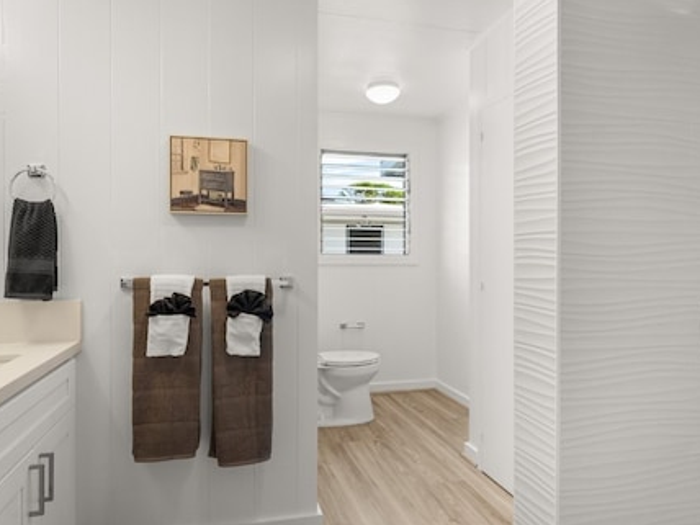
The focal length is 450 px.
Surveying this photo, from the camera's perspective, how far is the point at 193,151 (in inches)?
71.7

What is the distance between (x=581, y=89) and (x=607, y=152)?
126mm

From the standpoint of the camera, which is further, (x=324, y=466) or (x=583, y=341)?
(x=324, y=466)

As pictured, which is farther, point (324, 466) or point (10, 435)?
point (324, 466)

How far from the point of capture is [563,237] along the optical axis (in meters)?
0.83

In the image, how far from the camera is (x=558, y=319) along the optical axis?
83cm

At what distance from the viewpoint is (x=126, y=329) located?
1805 mm

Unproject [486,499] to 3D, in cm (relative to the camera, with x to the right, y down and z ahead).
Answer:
(68, 120, 240)

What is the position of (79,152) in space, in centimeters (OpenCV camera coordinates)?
(-109, -44, 173)

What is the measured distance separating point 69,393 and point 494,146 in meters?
2.40

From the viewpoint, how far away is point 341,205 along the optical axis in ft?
13.3

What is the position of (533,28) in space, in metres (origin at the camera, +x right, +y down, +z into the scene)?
(0.35, -0.45, 0.87)

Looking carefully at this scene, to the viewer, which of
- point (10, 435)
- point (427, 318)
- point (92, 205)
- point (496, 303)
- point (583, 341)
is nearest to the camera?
point (583, 341)

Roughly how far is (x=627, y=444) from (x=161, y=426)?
5.09ft

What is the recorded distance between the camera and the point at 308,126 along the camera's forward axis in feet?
6.59

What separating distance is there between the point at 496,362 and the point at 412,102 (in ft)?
7.52

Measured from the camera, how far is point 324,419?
3.36m

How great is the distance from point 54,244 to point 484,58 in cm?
250

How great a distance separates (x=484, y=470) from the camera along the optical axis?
8.85 ft

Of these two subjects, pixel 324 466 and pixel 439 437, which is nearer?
pixel 324 466

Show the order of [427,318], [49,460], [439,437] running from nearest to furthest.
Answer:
[49,460] < [439,437] < [427,318]

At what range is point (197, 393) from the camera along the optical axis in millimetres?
1796

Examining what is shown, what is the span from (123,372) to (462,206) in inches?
115
